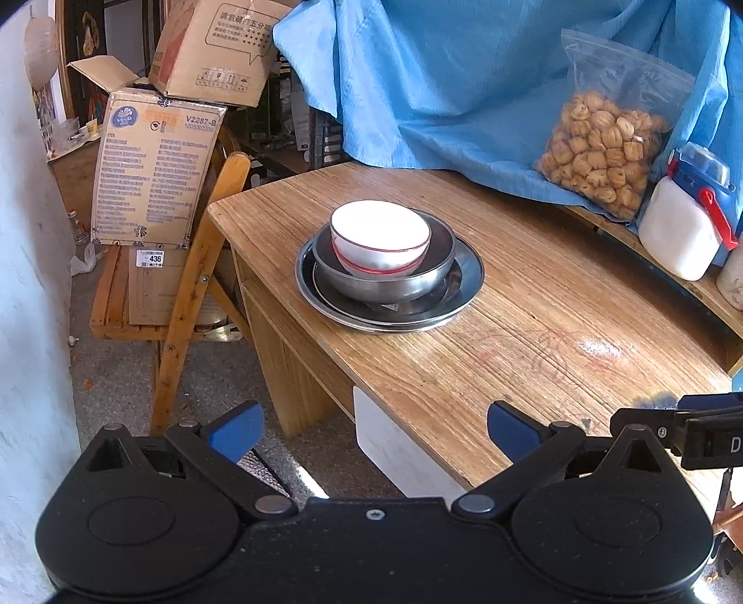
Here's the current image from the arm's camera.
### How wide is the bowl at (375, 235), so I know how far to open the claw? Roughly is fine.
8 cm

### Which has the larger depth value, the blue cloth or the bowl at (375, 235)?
The blue cloth

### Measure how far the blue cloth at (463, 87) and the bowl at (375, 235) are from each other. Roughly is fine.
39 cm

